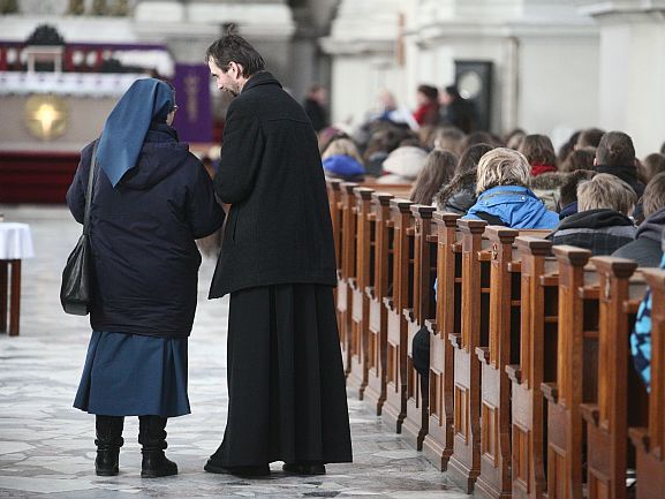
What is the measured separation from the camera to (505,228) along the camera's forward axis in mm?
12288

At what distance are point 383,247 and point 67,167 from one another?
24383mm

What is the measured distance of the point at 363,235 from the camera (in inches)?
715

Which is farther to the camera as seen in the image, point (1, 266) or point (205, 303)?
point (205, 303)

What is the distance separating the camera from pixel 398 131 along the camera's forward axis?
2846 centimetres

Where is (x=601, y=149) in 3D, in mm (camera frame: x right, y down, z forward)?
(1465, -547, 17219)

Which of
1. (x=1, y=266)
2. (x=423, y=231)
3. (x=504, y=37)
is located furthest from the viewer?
(x=504, y=37)

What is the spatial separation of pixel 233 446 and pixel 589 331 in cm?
225

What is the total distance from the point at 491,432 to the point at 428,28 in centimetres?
2631

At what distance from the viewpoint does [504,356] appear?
12273mm

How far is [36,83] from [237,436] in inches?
1167

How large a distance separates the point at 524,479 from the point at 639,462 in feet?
7.20

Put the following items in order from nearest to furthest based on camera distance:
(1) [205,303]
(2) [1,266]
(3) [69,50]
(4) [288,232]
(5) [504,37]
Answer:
1. (4) [288,232]
2. (2) [1,266]
3. (1) [205,303]
4. (5) [504,37]
5. (3) [69,50]

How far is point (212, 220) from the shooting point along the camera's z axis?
12.7m

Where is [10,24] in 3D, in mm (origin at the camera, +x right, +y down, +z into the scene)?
(-5083, -3553, 49924)

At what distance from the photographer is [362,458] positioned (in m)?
14.2

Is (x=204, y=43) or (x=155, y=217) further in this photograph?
(x=204, y=43)

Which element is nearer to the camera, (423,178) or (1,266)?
(423,178)

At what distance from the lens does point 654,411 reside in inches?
356

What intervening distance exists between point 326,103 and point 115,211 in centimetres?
4054

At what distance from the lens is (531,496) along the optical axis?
11336mm

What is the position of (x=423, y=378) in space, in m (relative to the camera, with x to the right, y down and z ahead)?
(0.43, 0.61, 14.92)

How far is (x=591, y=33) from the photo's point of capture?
117ft
